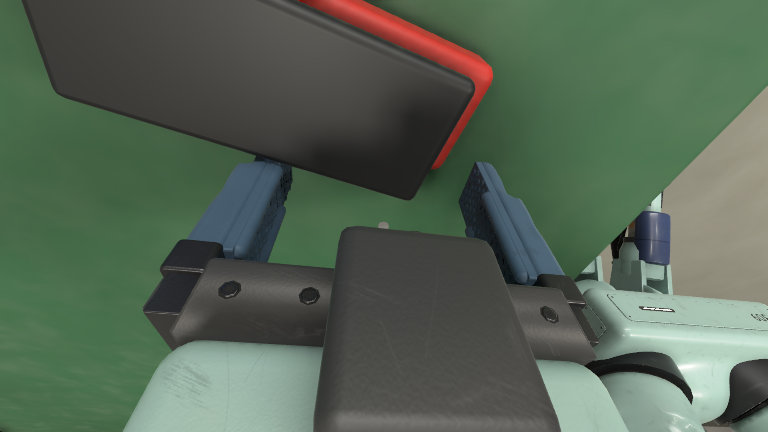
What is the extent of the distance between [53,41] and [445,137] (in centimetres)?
13.1

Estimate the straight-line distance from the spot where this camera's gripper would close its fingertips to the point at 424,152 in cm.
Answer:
4.3

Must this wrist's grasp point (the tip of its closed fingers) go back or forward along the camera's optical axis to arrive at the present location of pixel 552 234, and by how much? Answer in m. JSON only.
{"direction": "forward", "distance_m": 0.064}

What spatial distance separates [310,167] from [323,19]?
2.09 inches

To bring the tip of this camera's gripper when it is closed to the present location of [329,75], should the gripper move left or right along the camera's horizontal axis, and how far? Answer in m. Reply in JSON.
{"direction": "left", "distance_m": 0.017}

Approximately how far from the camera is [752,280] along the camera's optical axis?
174.0cm

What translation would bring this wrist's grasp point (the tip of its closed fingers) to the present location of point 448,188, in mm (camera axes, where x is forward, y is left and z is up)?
(34, -43, -6)

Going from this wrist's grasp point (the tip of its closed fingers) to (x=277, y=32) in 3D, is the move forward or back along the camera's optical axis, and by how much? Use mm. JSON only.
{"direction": "back", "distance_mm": 67}

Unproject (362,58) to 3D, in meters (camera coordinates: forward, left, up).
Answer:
(0.094, 0.007, 0.051)

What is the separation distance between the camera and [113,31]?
8.8 cm

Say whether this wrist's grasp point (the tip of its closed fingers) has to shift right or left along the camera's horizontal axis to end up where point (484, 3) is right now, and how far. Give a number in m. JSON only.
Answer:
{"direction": "right", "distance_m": 0.044}

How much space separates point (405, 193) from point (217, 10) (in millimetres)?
90

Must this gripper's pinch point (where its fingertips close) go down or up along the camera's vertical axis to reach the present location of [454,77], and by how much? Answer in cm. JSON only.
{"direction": "up", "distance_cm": 2.3}

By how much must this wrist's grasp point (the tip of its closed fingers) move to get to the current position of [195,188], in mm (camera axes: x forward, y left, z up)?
(31, 121, -6)

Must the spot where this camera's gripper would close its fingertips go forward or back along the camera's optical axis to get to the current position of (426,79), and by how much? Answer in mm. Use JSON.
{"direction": "back", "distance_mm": 58}

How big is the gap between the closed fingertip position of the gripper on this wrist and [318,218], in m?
0.072

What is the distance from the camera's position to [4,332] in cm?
30.9

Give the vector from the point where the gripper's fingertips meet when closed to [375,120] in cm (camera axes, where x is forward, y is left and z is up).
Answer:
(-4.8, 0.2, 1.1)

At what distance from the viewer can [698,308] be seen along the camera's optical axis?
50.5cm

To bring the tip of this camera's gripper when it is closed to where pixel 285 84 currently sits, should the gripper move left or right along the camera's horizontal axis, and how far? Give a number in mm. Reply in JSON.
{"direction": "left", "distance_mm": 33}
